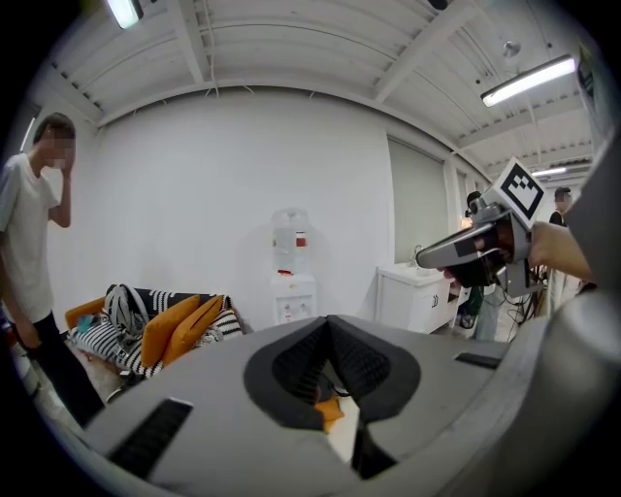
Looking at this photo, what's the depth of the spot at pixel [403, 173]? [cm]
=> 168.7
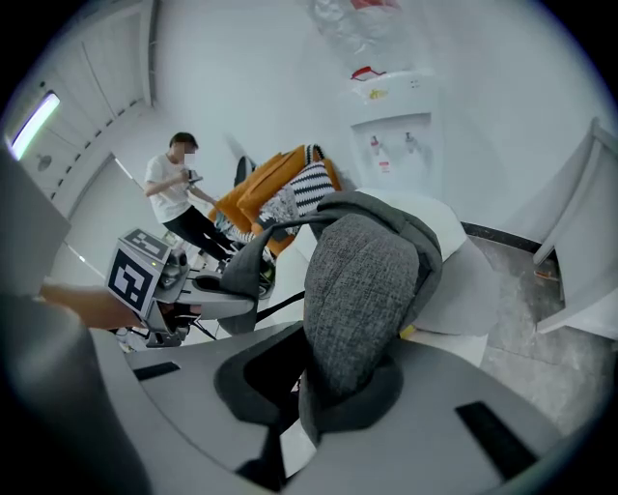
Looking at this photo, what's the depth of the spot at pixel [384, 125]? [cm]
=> 32.2
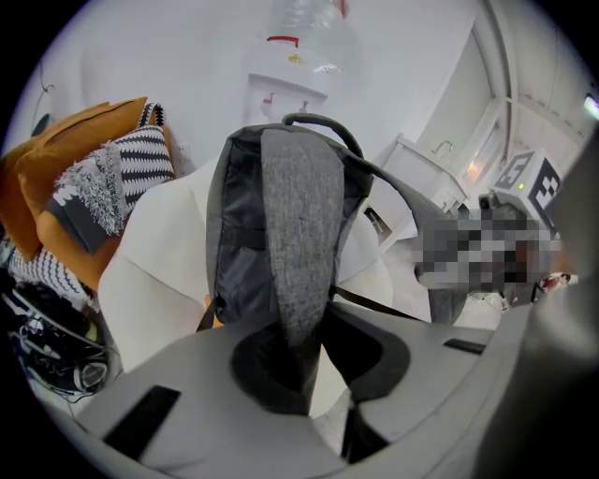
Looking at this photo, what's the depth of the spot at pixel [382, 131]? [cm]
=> 74.8
